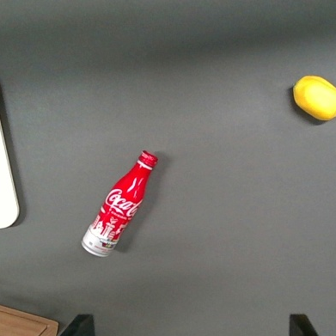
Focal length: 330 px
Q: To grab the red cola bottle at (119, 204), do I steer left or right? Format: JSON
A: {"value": "left"}
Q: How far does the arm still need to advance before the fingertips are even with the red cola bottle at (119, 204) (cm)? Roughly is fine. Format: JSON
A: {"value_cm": 38}
